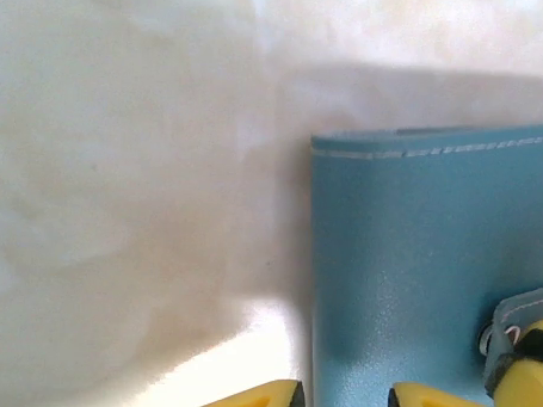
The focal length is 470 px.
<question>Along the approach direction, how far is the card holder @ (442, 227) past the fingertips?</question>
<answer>23 millimetres</answer>
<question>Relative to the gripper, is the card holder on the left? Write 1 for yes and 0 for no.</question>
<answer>0</answer>
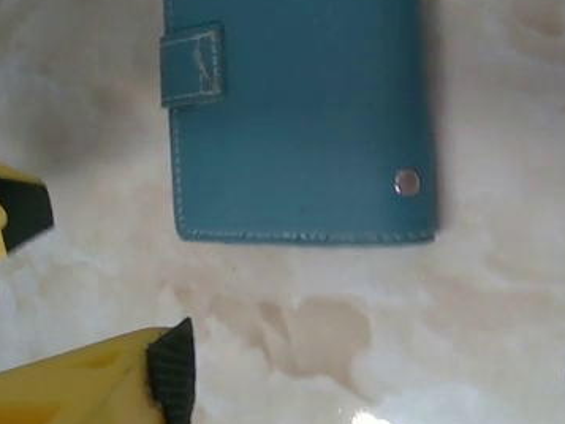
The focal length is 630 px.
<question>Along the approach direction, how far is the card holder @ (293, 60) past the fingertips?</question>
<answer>86 millimetres</answer>
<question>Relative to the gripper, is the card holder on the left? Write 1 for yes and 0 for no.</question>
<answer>1</answer>
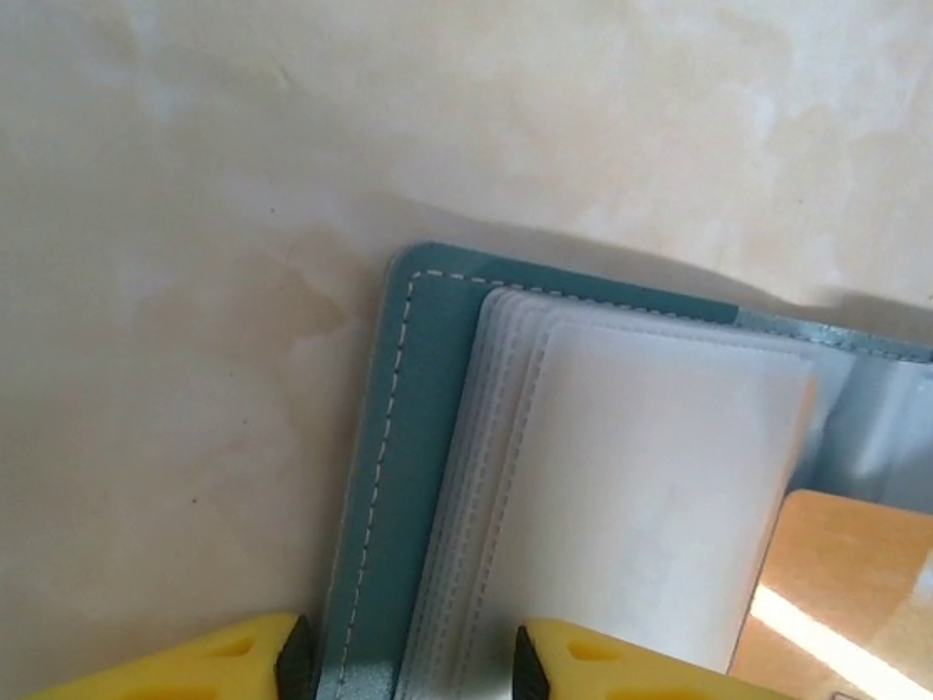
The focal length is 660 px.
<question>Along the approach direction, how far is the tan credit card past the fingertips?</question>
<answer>12 millimetres</answer>
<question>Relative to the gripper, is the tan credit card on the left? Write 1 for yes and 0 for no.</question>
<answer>0</answer>
